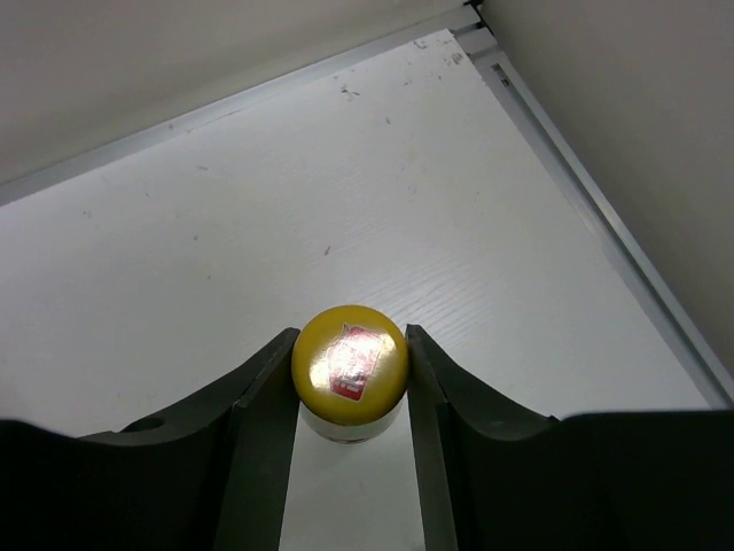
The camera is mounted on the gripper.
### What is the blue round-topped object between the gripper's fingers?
It's yellow, not blue.

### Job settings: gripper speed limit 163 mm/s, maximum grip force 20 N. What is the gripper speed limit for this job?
163 mm/s

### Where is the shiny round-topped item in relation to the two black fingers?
It is between the two black fingers.

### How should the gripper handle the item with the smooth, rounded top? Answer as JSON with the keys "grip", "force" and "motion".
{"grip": "from both sides", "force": "gentle but firm", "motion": "slow and steady"}

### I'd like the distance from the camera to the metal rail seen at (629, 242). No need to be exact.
~14 inches.

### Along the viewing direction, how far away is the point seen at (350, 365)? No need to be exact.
~5 inches.

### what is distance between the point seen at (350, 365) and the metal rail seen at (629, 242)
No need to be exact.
~13 inches.

